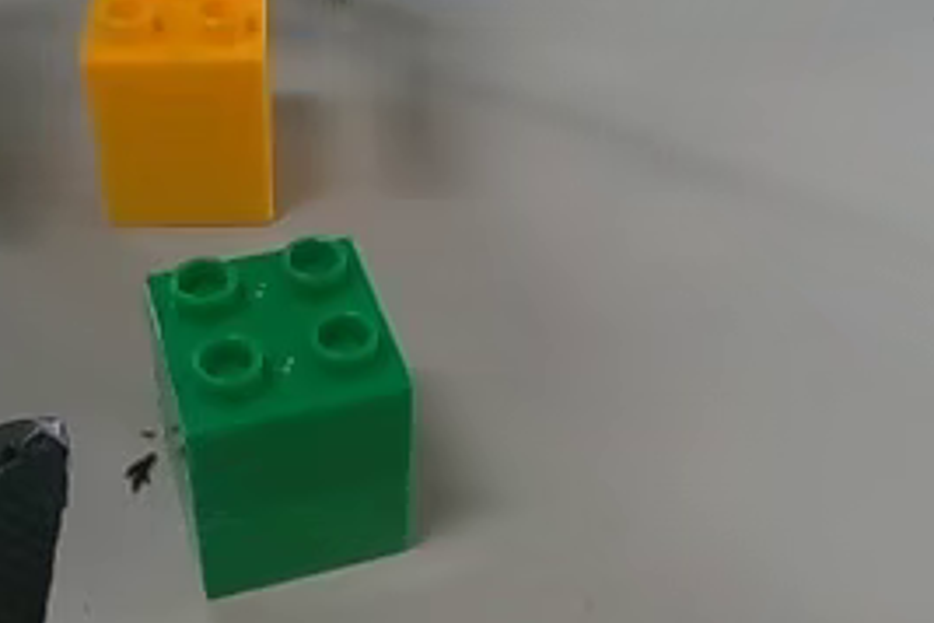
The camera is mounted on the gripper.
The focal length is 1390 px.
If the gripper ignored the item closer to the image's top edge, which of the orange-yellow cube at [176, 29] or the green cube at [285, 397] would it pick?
The green cube.

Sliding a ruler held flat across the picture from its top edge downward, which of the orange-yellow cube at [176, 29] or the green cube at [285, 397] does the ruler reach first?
The orange-yellow cube.

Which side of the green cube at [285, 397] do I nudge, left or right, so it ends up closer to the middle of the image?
Left.

